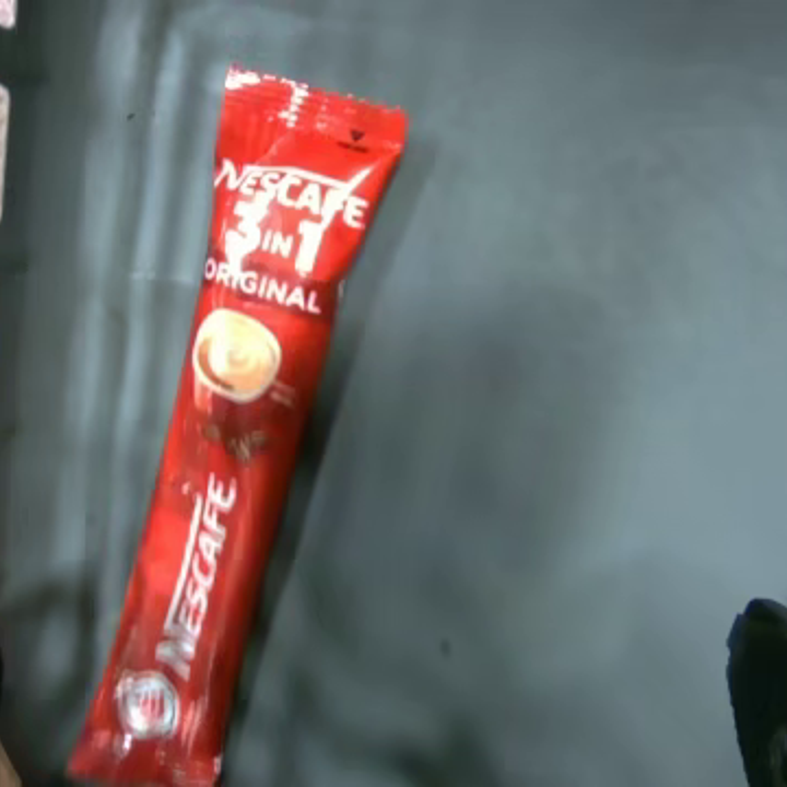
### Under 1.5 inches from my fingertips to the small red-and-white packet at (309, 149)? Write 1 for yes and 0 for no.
0

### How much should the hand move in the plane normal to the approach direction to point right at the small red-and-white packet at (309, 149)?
left by 0.4 inches and up by 2.1 inches

